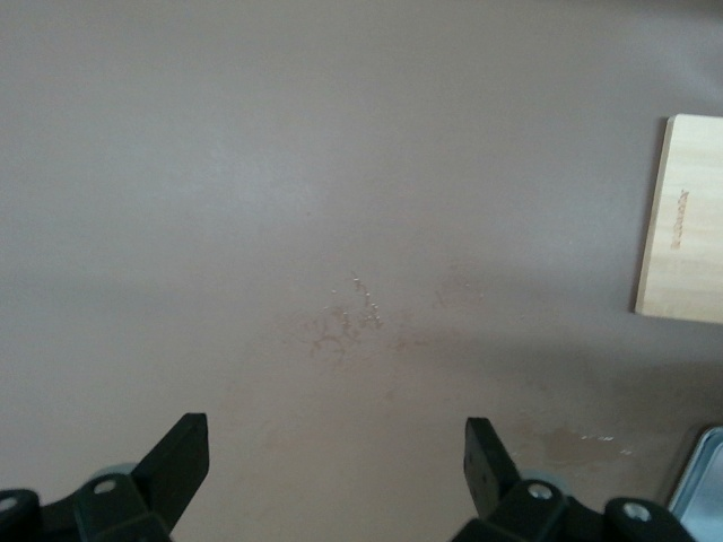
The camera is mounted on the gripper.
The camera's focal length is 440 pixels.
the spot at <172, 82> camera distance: 54.2 cm
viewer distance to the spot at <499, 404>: 56.9 cm
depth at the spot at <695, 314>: 53.4 cm
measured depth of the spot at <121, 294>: 57.5 cm
